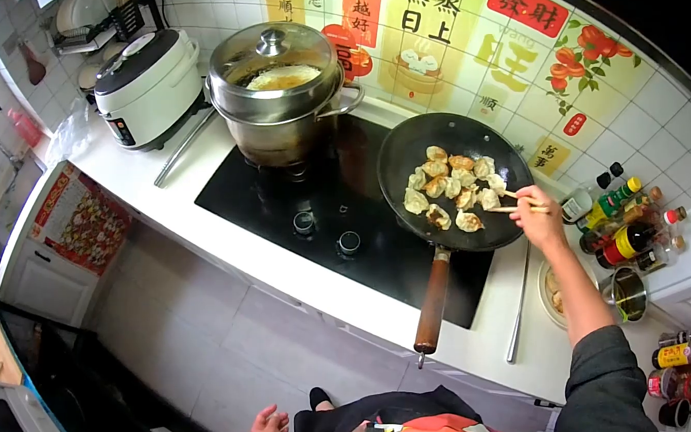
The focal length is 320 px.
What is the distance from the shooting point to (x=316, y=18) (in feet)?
2.16

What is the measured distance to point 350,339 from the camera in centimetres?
114.2

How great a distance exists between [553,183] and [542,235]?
0.44m

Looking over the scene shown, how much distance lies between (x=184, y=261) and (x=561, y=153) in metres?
1.58

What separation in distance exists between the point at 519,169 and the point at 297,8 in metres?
0.64

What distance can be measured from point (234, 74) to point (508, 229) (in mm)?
699

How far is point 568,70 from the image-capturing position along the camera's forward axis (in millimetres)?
462

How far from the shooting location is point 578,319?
33.1cm

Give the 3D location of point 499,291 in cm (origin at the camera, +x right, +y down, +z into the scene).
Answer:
(33.8, 16.3, 62.4)

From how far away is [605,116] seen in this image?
48.0cm

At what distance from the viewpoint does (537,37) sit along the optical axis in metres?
0.45

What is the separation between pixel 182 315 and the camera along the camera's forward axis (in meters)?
1.28

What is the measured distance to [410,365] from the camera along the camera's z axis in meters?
1.14

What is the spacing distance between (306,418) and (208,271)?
34.21 inches

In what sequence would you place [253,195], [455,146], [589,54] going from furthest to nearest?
[253,195]
[455,146]
[589,54]

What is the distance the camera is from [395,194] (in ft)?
2.02

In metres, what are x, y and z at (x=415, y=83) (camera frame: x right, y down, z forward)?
(0.159, -0.326, 0.708)

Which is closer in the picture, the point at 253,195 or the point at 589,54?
the point at 589,54

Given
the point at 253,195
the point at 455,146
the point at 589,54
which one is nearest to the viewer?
the point at 589,54

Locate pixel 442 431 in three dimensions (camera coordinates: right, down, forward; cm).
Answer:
(9.8, 22.8, 26.9)

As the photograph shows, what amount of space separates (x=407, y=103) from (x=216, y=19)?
0.65 meters

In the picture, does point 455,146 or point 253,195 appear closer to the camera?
point 455,146
